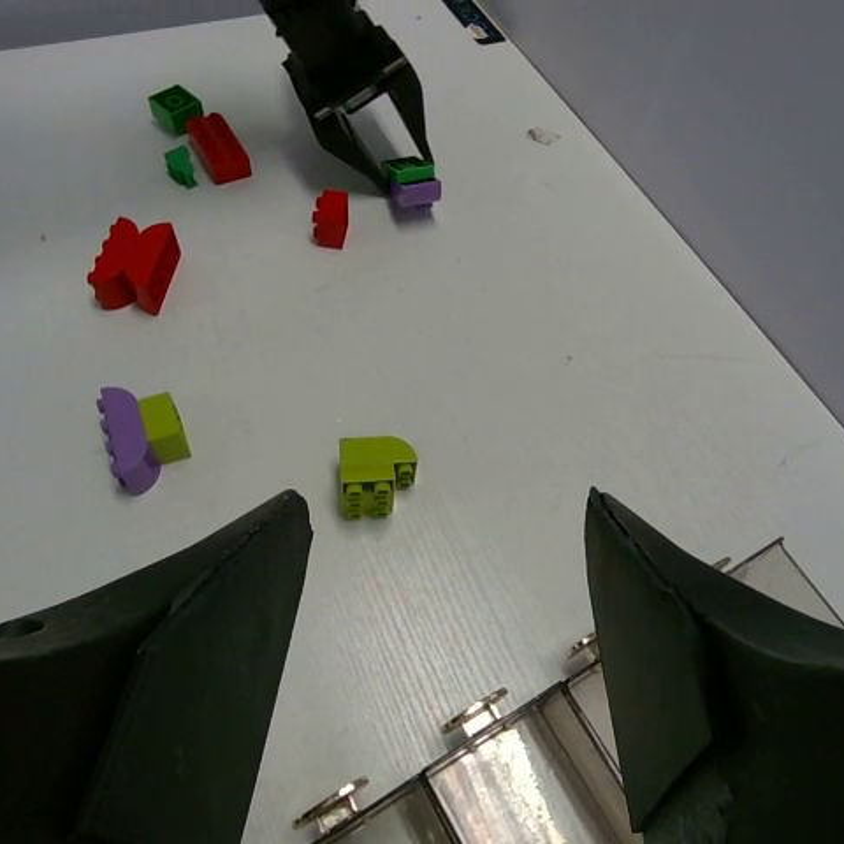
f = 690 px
In image coordinates, the gripper lies on the following side of the yellow-green lego at (160, 414): right.
The gripper is, relative to the purple lego at (136, 470) in this image, on the right.
